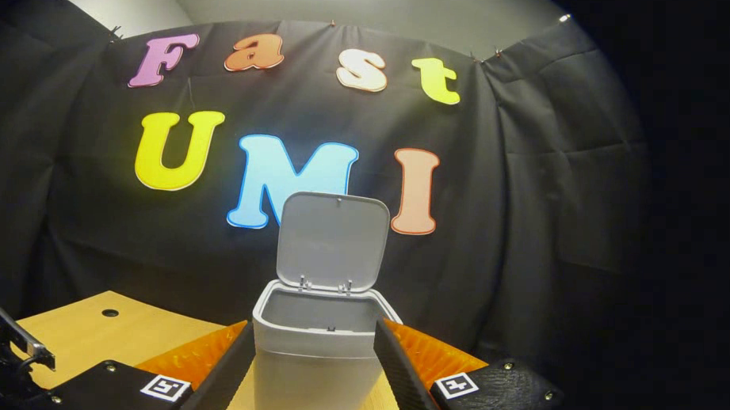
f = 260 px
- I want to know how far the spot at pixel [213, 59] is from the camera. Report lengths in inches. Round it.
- 27 inches.
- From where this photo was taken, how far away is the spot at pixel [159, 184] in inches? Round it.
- 23 inches.
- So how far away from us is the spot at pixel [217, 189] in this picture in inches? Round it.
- 26 inches.
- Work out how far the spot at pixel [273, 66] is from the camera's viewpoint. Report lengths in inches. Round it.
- 29 inches.
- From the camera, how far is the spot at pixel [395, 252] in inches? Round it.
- 31 inches.
